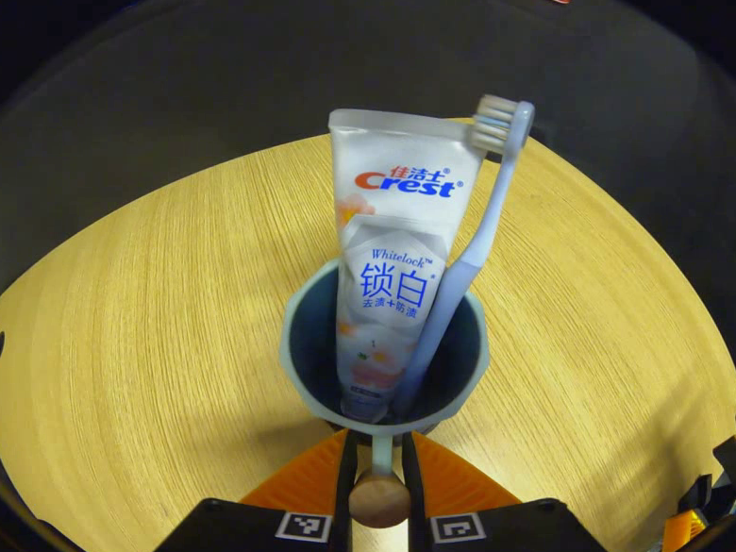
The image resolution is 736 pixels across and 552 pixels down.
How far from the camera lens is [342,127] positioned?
90mm

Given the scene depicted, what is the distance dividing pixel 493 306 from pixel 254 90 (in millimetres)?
393

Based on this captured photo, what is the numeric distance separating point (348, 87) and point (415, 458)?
0.45 m

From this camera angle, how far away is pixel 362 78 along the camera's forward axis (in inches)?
12.96

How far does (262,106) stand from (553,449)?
0.52 meters

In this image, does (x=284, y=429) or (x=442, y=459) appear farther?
(x=284, y=429)

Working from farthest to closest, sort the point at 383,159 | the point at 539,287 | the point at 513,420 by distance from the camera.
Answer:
the point at 539,287
the point at 513,420
the point at 383,159

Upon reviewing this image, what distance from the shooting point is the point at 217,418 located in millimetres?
189

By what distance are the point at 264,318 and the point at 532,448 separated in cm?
25.0

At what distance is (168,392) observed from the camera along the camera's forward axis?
0.655 feet

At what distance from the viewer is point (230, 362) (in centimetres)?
21.8

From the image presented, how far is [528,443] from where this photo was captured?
17.1cm

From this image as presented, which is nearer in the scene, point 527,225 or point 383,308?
point 383,308

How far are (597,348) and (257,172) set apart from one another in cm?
46.0

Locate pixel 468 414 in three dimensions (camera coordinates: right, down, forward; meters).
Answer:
(0.073, 0.114, 0.190)

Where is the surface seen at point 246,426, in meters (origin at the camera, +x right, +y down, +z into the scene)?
(-0.093, 0.125, 0.186)

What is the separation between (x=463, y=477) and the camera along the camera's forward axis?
8.3 cm

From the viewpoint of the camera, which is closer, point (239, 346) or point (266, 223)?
point (239, 346)

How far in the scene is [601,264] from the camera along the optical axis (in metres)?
0.28

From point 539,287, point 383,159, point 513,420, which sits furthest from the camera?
point 539,287

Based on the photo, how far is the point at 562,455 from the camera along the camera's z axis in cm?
16.0

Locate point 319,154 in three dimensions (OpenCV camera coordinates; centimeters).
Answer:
(-6.8, -19.3, 38.6)

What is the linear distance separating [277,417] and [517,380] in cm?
18.7
